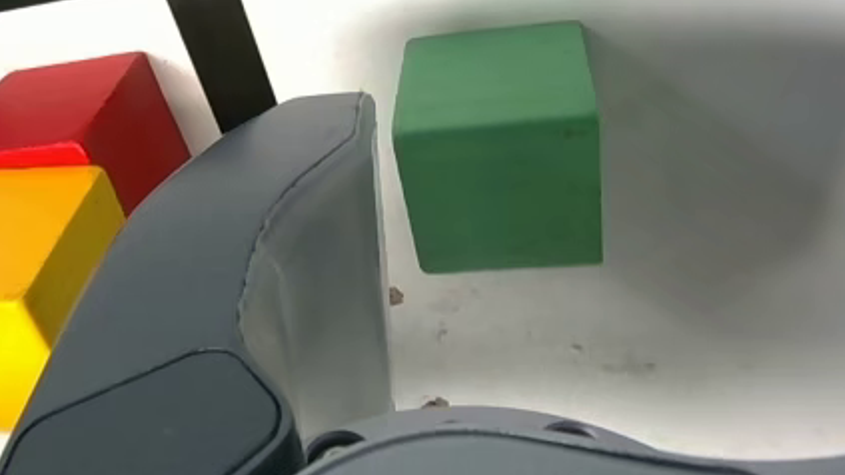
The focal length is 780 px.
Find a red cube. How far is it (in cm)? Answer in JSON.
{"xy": [98, 110], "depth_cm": 17.3}
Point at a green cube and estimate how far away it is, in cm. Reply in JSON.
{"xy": [498, 106], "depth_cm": 15.3}
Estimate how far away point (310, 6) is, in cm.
18.2
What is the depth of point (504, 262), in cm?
16.9
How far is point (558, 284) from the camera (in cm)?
22.6
